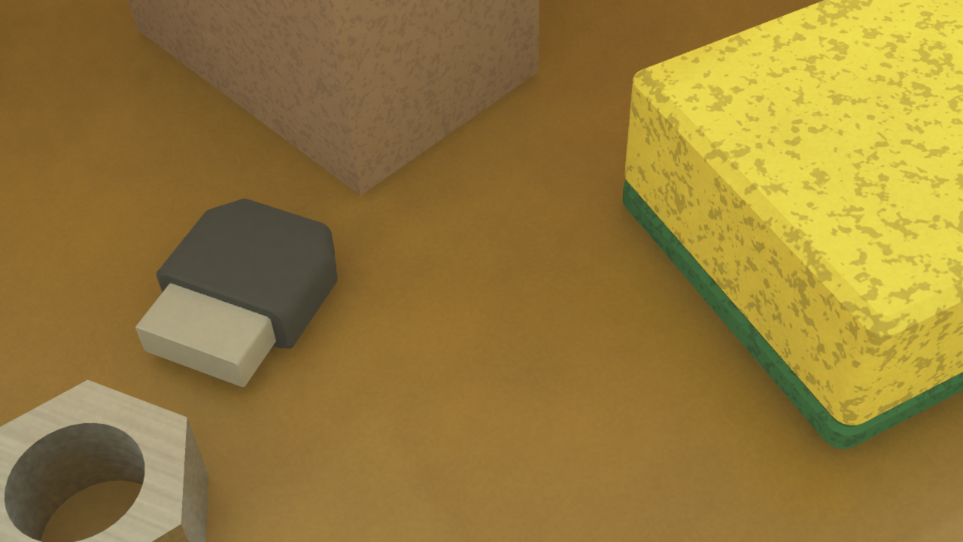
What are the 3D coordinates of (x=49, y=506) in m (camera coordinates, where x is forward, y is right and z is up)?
(0.192, -0.069, -0.038)

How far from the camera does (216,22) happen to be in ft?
0.790

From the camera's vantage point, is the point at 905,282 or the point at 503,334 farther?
the point at 503,334

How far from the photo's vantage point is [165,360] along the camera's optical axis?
0.213 meters

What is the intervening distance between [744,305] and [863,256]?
0.093 feet

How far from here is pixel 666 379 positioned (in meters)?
0.208

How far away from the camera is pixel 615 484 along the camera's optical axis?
0.638 feet

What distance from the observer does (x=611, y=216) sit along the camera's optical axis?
23.3 centimetres

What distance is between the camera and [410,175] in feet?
0.795

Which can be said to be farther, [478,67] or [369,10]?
[478,67]

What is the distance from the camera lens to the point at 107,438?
0.615ft

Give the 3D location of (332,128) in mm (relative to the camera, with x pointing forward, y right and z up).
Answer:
(230, -29, 27)

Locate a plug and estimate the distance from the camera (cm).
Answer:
(239, 289), 20.9 cm

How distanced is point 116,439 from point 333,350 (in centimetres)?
4.2

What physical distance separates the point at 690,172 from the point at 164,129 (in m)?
0.114

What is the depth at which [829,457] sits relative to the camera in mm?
197

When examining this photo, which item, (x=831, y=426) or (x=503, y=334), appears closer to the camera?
(x=831, y=426)

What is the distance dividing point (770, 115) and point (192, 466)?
11.0 centimetres
